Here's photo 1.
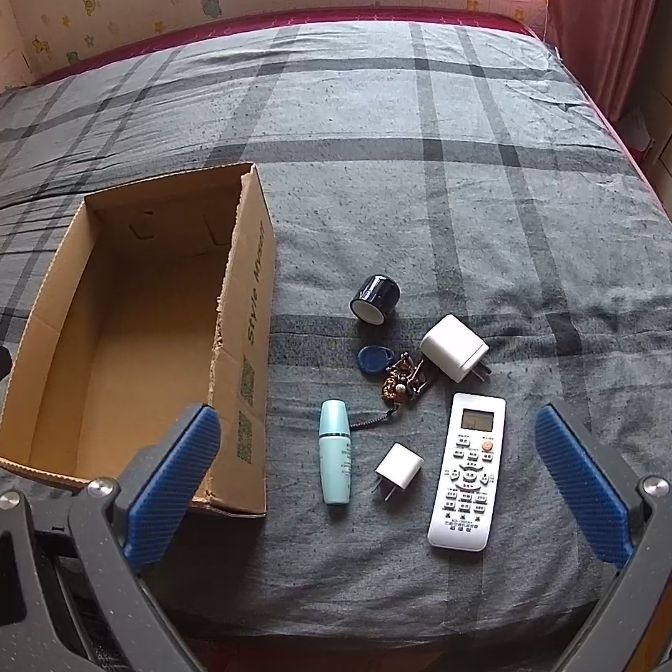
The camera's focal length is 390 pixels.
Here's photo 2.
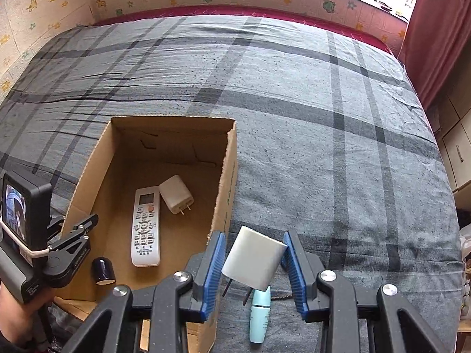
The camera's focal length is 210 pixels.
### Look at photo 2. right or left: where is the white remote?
left

